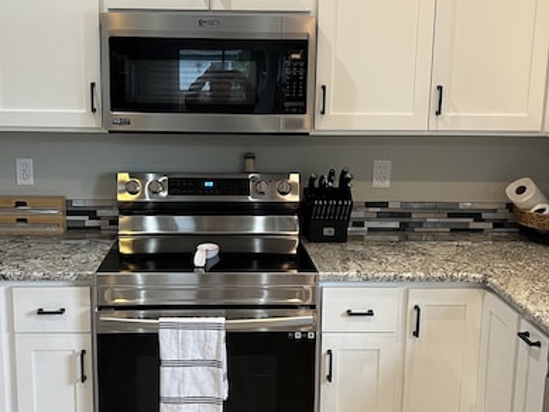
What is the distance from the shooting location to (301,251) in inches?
98.2

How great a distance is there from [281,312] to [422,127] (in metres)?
0.87

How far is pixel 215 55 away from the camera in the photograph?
2297 mm

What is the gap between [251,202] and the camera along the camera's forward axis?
8.34 feet

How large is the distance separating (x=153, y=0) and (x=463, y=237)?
1.56m

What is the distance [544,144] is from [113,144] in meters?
1.78

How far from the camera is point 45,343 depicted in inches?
87.1

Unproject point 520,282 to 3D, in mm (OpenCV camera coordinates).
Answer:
(785, 246, 2196)

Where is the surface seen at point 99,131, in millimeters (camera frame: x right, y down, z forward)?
(-669, -283, 2514)

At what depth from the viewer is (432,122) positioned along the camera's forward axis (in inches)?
97.9

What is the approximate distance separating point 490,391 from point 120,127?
1540 mm

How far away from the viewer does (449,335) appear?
2337mm

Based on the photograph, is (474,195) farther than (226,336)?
Yes

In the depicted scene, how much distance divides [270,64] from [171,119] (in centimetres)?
39

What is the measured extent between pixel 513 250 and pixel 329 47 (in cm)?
105

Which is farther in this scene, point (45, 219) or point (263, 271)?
point (45, 219)

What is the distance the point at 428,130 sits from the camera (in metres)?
2.49

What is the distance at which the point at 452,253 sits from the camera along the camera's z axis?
255cm

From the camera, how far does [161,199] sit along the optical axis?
98.9 inches

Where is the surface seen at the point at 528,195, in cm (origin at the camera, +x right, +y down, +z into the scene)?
(100, -4, 269)
